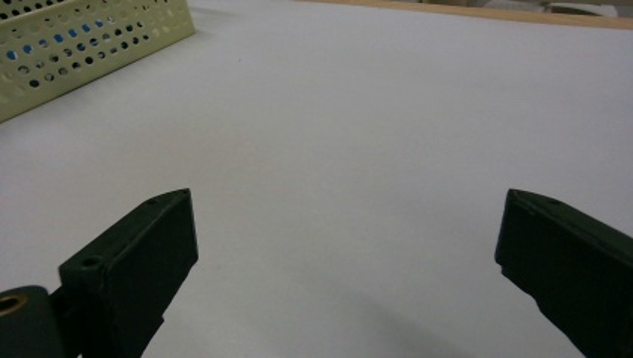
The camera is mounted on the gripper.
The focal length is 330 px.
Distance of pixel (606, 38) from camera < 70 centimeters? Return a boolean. true
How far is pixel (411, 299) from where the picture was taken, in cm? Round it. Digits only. 15
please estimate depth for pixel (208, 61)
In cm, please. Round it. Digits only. 38
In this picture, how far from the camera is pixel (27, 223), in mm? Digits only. 216
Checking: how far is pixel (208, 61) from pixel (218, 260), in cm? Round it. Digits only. 28
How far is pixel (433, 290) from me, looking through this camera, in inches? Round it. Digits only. 6
